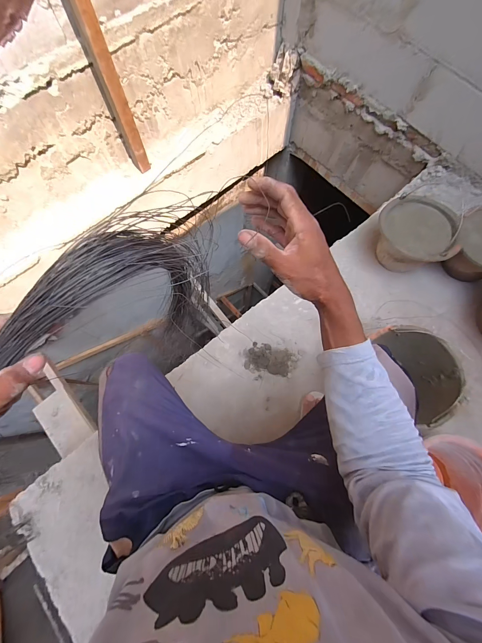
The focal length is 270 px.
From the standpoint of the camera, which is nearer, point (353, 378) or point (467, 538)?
point (467, 538)

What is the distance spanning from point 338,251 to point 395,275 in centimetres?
22.1

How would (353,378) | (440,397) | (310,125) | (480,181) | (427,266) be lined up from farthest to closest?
(310,125)
(480,181)
(427,266)
(440,397)
(353,378)

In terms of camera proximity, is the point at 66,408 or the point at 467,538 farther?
the point at 66,408

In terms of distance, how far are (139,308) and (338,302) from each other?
2066 mm

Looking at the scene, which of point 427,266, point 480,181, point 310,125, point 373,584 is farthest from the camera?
point 310,125

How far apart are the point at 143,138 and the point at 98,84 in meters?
0.260

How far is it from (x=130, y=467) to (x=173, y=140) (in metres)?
1.423

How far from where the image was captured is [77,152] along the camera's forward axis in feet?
3.556

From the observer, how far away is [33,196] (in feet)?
3.574

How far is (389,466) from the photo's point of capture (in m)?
0.300

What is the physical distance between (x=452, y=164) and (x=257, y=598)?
1505mm

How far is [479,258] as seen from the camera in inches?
35.18

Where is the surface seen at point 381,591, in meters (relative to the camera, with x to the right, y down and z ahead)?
(0.110, 0.212, 0.211)

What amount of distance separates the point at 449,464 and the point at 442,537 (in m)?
0.665

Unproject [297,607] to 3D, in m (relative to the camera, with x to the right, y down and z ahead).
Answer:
(0.042, 0.216, 0.204)

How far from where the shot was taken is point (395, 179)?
1.355 m

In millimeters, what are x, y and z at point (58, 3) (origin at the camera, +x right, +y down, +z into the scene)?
(-522, -912, 772)

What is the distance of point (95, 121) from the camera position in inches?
41.32

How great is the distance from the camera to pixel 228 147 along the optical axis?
1386mm

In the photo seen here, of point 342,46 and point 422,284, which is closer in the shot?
point 422,284

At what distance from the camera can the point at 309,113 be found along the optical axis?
1.472 m

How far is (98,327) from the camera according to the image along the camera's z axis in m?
1.999
